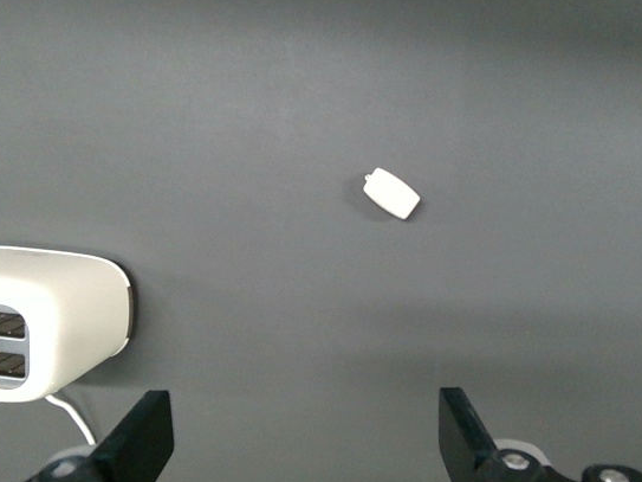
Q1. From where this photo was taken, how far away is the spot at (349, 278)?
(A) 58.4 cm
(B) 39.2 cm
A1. A

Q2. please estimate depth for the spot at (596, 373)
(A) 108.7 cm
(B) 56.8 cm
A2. B

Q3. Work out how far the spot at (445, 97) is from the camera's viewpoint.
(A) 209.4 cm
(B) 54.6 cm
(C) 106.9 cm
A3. B

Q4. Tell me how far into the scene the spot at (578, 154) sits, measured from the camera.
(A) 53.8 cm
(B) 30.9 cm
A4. A

